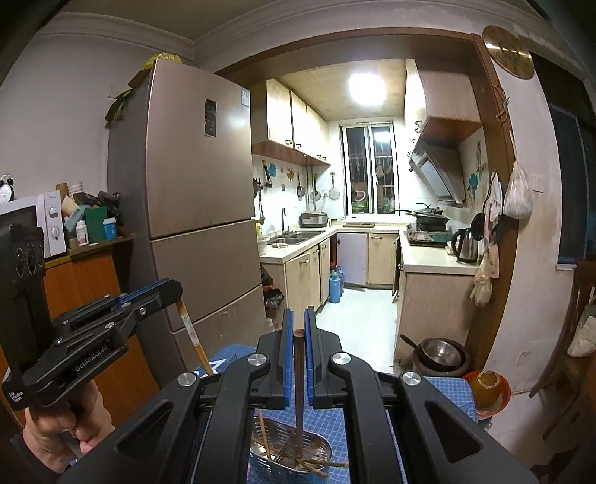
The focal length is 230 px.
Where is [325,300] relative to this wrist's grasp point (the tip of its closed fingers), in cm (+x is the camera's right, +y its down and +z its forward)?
(31.7, 48.4, 238.8)

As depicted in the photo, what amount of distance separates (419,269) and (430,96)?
3.434 feet

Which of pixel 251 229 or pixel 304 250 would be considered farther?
pixel 304 250

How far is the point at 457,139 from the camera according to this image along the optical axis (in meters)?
1.281

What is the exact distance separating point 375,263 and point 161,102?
2.676 metres

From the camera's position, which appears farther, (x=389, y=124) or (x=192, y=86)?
(x=389, y=124)

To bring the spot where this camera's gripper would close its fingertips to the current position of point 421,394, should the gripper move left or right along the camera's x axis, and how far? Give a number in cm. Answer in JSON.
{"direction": "right", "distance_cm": 3.6}

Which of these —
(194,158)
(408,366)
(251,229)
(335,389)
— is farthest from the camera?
(408,366)

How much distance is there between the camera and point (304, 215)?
3.007 metres

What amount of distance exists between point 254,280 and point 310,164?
2.266 meters

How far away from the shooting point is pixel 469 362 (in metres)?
0.931

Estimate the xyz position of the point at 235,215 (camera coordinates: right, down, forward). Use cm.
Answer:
(-27.4, -16.8, 98.9)

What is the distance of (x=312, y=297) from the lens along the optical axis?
2134 millimetres

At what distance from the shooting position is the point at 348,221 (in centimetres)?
310.4

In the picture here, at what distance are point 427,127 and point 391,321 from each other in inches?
68.73

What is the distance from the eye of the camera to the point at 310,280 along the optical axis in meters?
2.028

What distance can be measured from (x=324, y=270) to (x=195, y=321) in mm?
1740

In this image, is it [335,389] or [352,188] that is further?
[352,188]

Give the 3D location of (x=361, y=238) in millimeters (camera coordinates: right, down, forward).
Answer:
(787, -189, 2739)

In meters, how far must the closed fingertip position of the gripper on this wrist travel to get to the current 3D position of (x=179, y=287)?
0.099

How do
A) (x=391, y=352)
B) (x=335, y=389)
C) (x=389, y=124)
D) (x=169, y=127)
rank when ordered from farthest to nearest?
(x=389, y=124)
(x=391, y=352)
(x=169, y=127)
(x=335, y=389)

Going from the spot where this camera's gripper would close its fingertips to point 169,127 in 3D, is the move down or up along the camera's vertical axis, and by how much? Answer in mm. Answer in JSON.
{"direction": "up", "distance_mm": 481}

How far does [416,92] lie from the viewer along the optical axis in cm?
113.5

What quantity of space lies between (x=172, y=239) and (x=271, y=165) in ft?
6.333

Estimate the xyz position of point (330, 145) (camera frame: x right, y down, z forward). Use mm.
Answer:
(478, -1548, 3013)

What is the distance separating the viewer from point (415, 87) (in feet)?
3.700

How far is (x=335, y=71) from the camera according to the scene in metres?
1.518
